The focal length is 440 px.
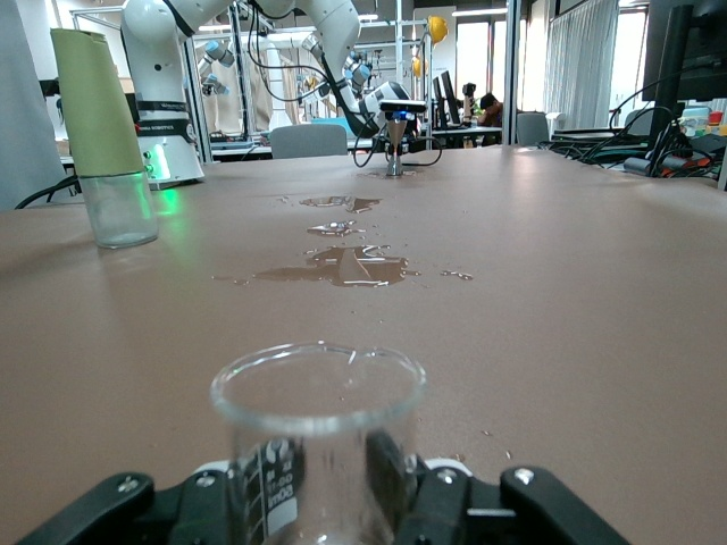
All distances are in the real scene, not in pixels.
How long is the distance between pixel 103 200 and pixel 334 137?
7.249 ft

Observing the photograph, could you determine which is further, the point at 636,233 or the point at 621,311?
the point at 636,233

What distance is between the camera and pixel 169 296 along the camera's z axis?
0.36 m

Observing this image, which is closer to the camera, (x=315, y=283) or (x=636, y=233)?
(x=315, y=283)

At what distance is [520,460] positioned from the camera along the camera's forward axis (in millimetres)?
172

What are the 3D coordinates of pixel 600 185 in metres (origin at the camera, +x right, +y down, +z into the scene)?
(0.400, -0.151, 0.746)

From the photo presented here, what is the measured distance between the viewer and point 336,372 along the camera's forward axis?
0.713ft

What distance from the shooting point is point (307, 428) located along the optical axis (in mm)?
144

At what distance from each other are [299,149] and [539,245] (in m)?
2.35

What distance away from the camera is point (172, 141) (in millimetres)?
1017

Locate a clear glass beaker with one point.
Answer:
(319, 438)

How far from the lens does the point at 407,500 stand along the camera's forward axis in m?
0.10

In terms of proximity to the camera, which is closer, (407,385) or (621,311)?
(407,385)

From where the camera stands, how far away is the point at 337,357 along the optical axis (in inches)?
9.18

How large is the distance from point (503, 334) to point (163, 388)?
198 millimetres

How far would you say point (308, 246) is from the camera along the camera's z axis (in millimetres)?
481

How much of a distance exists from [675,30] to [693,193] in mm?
568

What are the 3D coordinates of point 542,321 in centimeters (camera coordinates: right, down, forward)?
(11.4, 3.1, 28.3)
